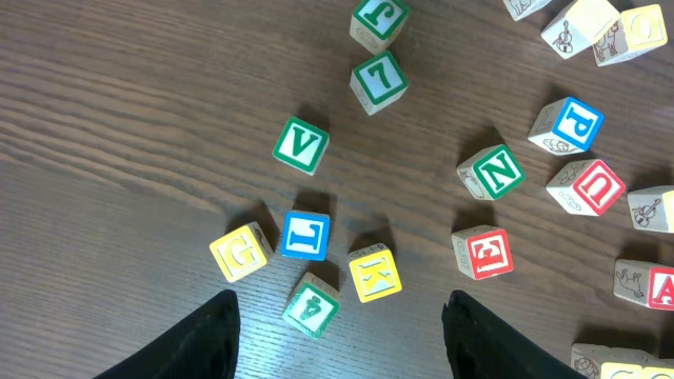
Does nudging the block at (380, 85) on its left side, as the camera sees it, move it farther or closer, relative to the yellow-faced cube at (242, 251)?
farther
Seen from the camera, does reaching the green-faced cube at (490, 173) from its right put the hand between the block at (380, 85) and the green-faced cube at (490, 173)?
no
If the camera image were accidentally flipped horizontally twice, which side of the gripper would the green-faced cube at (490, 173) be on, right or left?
right
